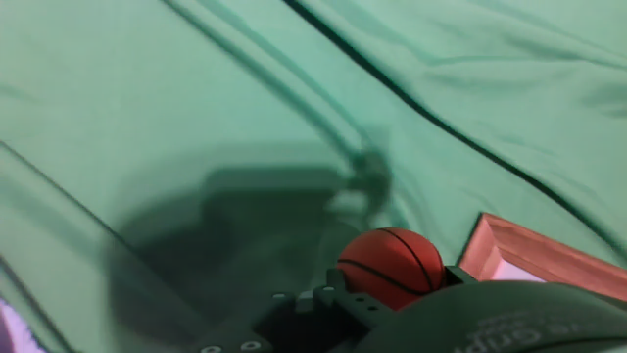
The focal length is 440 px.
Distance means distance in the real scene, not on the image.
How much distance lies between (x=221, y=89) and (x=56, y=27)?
0.359 ft

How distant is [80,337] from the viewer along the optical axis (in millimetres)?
324

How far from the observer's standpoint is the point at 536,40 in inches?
13.86

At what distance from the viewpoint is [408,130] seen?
1.147 feet

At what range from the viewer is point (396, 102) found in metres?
0.34

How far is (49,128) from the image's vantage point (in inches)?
11.64

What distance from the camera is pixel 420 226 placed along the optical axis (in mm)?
368

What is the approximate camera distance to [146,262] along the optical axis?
0.33 m

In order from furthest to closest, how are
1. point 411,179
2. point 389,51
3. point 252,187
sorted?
point 411,179
point 252,187
point 389,51

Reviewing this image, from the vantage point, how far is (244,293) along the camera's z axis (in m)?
0.35

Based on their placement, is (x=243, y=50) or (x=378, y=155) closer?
(x=243, y=50)

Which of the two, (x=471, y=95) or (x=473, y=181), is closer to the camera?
(x=471, y=95)

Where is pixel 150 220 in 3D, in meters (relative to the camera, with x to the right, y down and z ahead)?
(-0.122, 0.030, 0.321)

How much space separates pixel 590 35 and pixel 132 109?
0.36 metres

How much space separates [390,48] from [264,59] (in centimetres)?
8.9

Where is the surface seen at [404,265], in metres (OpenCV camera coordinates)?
(0.033, 0.034, 0.173)

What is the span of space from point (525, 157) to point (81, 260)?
0.35m

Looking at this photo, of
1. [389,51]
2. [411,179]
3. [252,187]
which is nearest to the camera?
[389,51]

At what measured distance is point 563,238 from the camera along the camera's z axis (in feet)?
1.32

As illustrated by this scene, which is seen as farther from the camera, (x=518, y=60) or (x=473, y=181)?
(x=473, y=181)

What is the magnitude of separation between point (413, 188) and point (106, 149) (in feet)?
0.76

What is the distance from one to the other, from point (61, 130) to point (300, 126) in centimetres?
16.2

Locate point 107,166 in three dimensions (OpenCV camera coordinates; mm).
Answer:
(-147, -8, 308)
